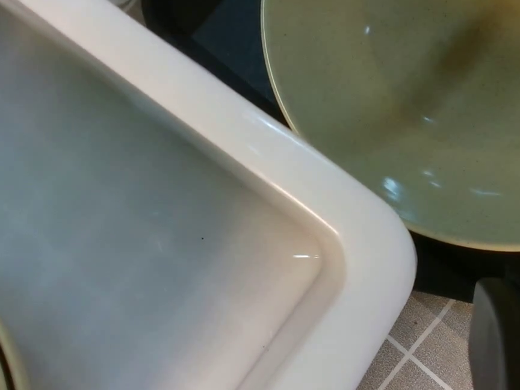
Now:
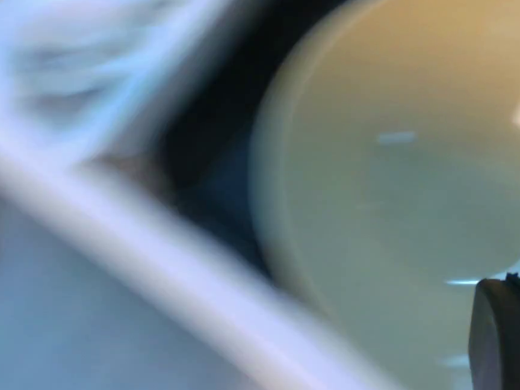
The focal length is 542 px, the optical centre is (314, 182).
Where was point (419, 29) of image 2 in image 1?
out of view
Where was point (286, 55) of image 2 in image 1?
out of view
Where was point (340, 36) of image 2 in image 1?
out of view
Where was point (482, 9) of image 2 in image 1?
out of view
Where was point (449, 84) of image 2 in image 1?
out of view
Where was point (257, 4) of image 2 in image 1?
out of view
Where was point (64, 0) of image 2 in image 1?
out of view
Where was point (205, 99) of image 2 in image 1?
out of view
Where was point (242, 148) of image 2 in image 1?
out of view
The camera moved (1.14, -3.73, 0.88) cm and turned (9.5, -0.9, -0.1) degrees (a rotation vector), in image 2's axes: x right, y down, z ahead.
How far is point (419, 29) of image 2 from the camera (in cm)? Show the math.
Match in image 1: out of view, so can't triangulate
Depth by eye ~ 28.2 cm
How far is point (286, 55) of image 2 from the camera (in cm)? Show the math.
Match in image 1: out of view, so can't triangulate
Depth by eye ~ 35.6 cm
